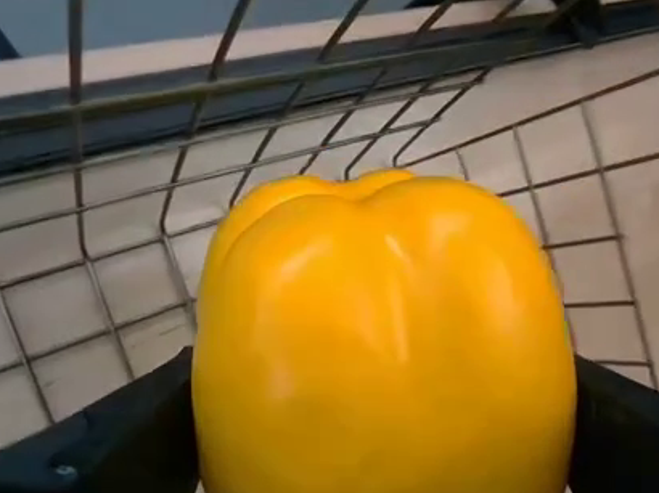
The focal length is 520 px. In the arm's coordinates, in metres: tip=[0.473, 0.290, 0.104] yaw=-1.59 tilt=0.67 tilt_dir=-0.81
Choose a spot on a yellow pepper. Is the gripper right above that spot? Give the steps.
Yellow pepper: pixel (380, 373)
Spot straight below the gripper: (385, 372)
Error right in the picture: about -0.016 m
Error up in the picture: about 0.002 m
Picture right, in the arm's axes = (cos(yaw), sin(yaw)) = (cos(-1.59), sin(-1.59)) = (-0.019, -1.000)
Picture up, in the arm's axes = (-sin(yaw), cos(yaw)) = (1.000, -0.019)
Move = error right * picture right + error up * picture up = -0.016 * (-0.019, -1.000) + 0.002 * (1.000, -0.019) = (0.002, 0.016) m
New position = tip + move = (0.473, 0.290) + (0.002, 0.016) = (0.475, 0.306) m
Distance to move = sqrt(0.002^2 + 0.016^2) = 0.016 m
Lined up (within 0.02 m)? 0.016 < 0.02, so yes
